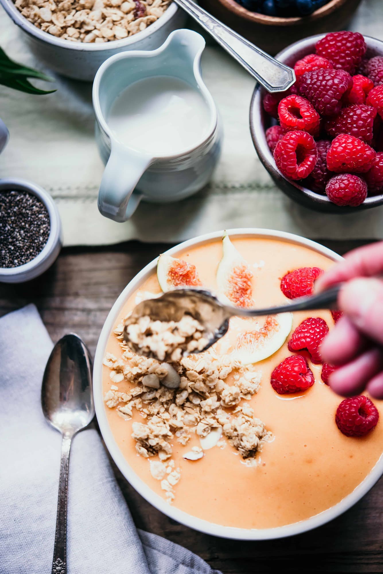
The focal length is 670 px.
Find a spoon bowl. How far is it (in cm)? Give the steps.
Location: (67, 386)
Edges: (67, 433), (70, 333)
Apparent size = sqrt((70 - 67)^2 + (433 - 333)^2) = 100 px
Physical size: about 6.2 cm
Depth = focal length * physical size / apparent size = 670 * 6.2 / 100 = 41.5 cm
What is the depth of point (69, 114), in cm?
44.7
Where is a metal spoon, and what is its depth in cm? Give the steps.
Location: (217, 309)
Edges: (129, 316), (335, 302)
Apparent size = sqrt((335 - 129)^2 + (316 - 302)^2) = 206 px
Physical size: about 10.5 cm
Depth = focal length * physical size / apparent size = 670 * 10.5 / 206 = 34.2 cm
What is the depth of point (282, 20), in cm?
39.9
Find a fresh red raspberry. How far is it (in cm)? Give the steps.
Location: (326, 89)
Edges: (297, 83), (348, 93)
Apparent size = sqrt((348 - 297)^2 + (93 - 83)^2) = 52 px
Physical size: about 2.8 cm
Depth = focal length * physical size / apparent size = 670 * 2.8 / 52 = 36.1 cm
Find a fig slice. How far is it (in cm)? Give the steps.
Location: (234, 276)
Edges: (225, 234), (241, 306)
Apparent size = sqrt((241 - 225)^2 + (306 - 234)^2) = 74 px
Physical size: about 4.2 cm
Depth = focal length * physical size / apparent size = 670 * 4.2 / 74 = 38.0 cm
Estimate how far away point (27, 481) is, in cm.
40.3
